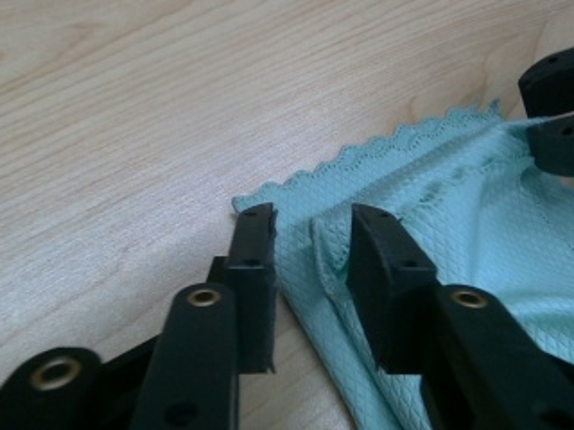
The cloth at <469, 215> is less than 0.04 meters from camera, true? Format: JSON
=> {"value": false}
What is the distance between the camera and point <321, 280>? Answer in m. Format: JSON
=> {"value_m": 0.11}
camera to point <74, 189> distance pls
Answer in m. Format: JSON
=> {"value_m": 0.13}
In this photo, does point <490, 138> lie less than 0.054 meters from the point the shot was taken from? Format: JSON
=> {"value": false}
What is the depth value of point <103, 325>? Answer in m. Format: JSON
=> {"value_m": 0.11}
